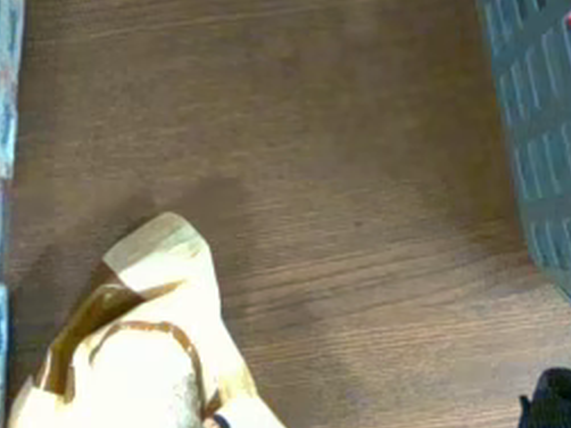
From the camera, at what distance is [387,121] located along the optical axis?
414 mm

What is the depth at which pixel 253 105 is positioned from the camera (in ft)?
1.345

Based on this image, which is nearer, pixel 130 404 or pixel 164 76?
pixel 130 404

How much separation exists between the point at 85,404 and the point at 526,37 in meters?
0.260

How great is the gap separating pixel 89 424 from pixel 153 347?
51mm

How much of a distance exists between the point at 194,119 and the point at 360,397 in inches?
6.73

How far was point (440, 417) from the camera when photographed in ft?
1.322

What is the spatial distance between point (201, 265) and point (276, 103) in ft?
0.345

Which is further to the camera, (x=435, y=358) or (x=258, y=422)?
(x=435, y=358)

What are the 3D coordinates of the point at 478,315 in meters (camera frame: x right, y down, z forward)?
(0.098, 0.051, 0.408)

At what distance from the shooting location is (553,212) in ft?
1.117

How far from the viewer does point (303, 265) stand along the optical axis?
15.91 inches

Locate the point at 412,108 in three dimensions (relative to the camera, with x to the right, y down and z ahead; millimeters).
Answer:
(68, -58, 415)

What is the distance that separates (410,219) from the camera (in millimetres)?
410

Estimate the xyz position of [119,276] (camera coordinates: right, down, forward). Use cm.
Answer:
(-8.2, 3.1, 36.1)

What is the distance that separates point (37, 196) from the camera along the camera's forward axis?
1.305 feet

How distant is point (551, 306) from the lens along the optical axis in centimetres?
41.1

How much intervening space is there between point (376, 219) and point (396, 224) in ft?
0.036

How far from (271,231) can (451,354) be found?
0.364 feet

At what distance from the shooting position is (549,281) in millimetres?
412

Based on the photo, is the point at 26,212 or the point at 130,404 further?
the point at 26,212
